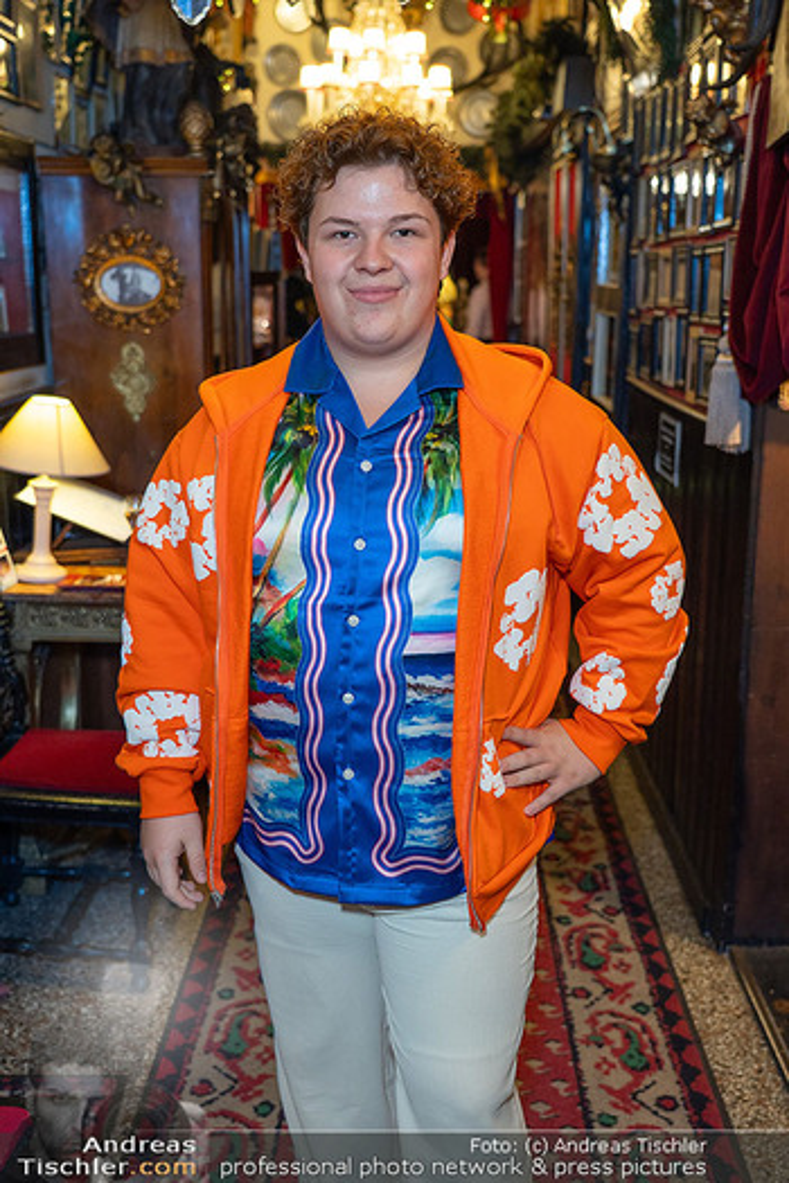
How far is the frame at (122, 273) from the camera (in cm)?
396.9
